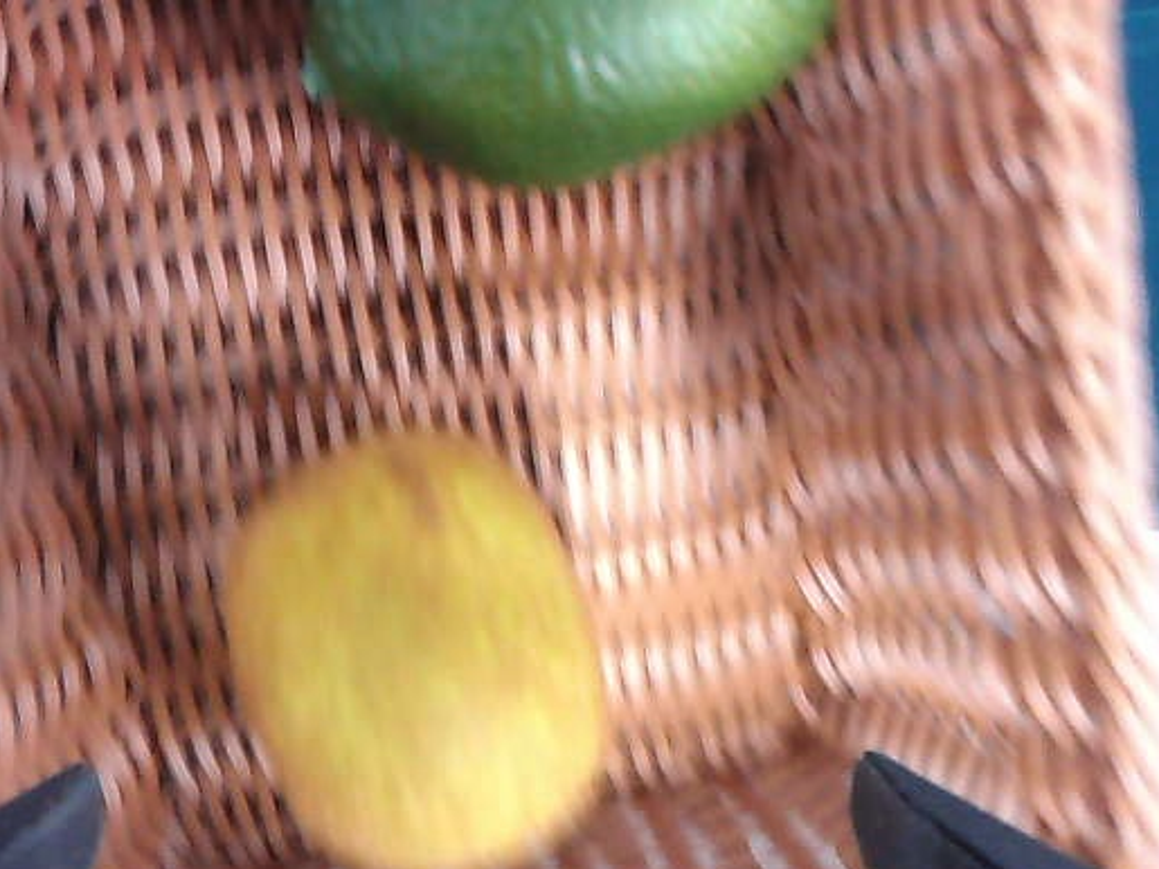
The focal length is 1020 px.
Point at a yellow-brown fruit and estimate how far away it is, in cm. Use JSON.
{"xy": [415, 658], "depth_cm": 14.7}
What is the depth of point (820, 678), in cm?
19.8
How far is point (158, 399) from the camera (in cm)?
18.3
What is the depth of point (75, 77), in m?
0.17
